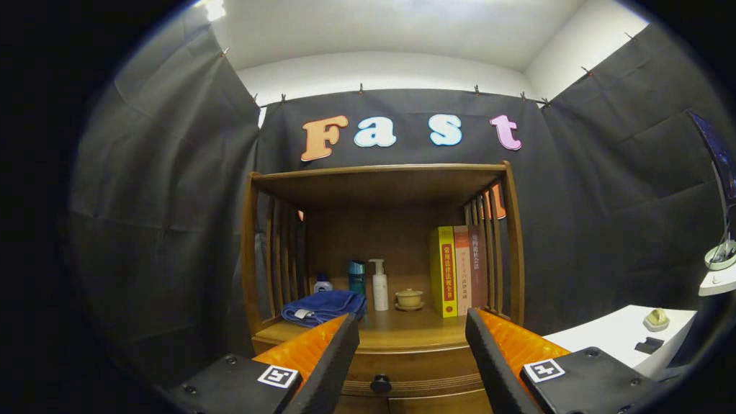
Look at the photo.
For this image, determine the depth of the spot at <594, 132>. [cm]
102.8
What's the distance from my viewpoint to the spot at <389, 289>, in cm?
79.2
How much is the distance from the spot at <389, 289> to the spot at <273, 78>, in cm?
311.3
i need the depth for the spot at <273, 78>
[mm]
2445
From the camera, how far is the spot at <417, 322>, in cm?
53.1
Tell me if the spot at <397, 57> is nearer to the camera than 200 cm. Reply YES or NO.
NO.
